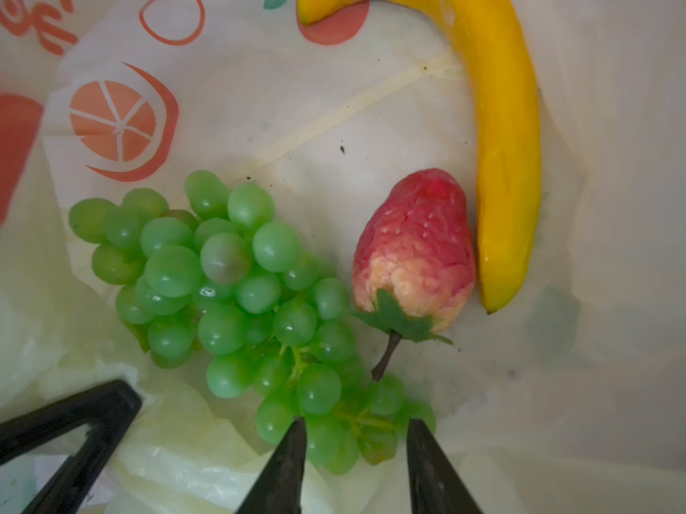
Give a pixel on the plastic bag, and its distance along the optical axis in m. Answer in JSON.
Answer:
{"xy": [309, 112], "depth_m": 0.173}

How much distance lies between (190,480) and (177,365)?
48 millimetres

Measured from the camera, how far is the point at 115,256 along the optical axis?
126 mm

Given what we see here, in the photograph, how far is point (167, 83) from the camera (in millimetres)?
195

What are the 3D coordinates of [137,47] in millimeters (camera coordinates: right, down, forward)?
(-134, -128, 204)

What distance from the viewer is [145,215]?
5.04 inches

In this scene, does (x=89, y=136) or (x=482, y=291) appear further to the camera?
(x=89, y=136)

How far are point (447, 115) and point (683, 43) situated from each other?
0.113 metres

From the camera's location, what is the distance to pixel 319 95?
0.173 m

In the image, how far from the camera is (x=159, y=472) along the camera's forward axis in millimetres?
117

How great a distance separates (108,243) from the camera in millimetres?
129

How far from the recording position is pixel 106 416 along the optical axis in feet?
0.371

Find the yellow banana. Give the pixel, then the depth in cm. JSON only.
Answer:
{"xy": [505, 169], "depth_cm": 12.3}

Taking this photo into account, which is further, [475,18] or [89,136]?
[89,136]

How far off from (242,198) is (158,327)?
65 millimetres

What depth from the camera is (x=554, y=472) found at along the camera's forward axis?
0.125 meters

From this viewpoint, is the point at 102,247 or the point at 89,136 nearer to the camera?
the point at 102,247

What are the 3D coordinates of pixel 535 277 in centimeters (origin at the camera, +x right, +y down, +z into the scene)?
(9.6, 1.0, 13.8)

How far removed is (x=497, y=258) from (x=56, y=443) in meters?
0.183

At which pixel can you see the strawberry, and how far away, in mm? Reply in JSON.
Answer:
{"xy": [414, 254], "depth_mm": 107}
